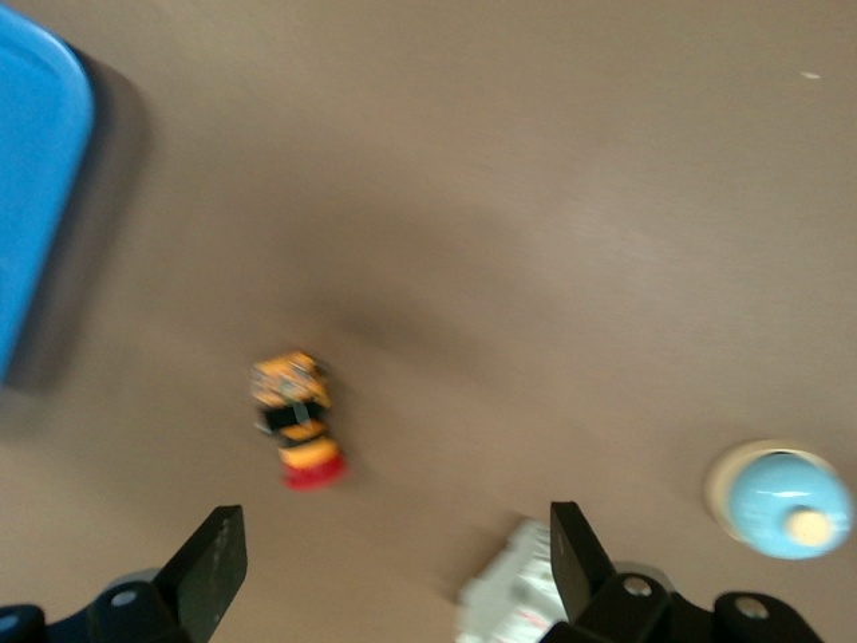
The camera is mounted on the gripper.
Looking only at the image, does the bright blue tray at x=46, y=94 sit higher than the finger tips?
Yes.
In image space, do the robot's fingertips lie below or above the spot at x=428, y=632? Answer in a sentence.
In the camera image, the robot's fingertips are above the spot at x=428, y=632.
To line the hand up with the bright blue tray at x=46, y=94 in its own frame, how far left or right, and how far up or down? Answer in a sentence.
The in-plane displacement from the gripper axis to the bright blue tray at x=46, y=94 amounts to 8.5 inches to the left and 7.0 inches up.
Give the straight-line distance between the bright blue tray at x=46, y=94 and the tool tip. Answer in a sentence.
The bright blue tray at x=46, y=94 sits 12.7 inches from the gripper's fingertips.
